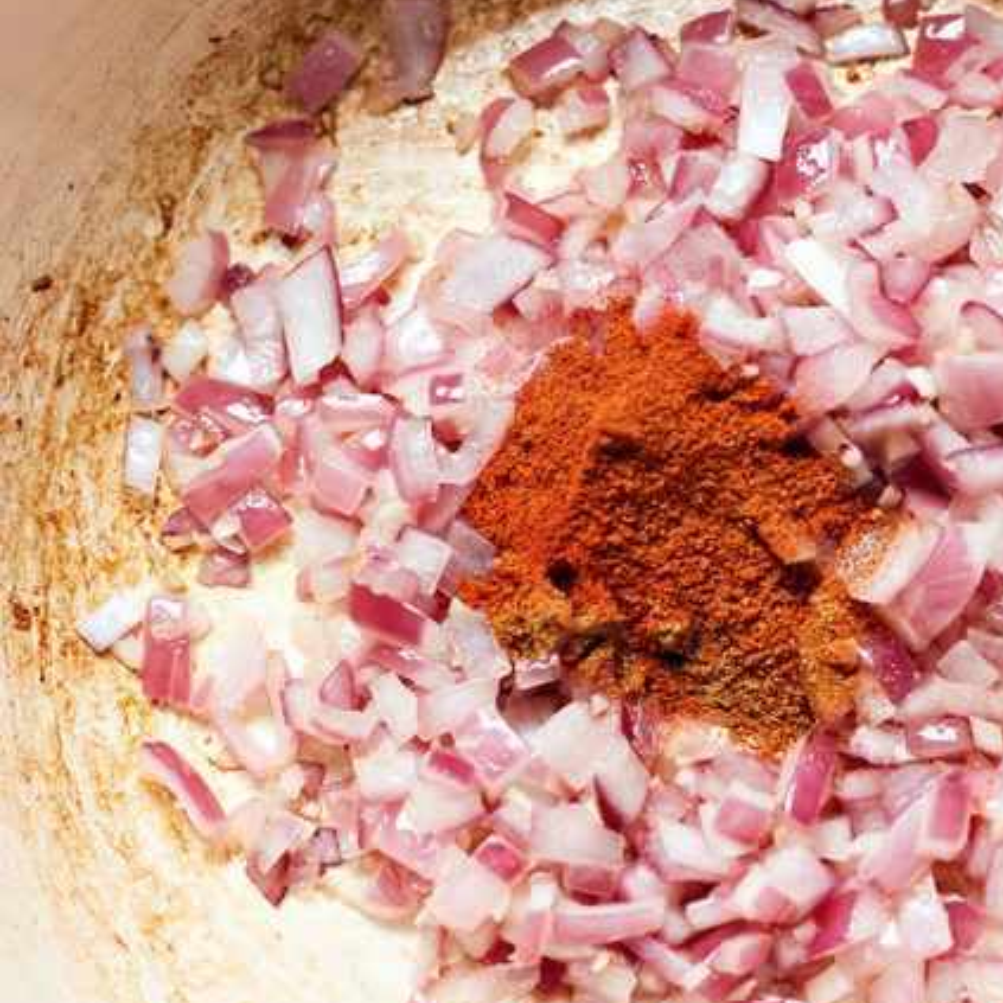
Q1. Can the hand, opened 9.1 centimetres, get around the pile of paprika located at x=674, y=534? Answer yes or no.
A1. yes

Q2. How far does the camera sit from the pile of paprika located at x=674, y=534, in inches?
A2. ~18.5 inches

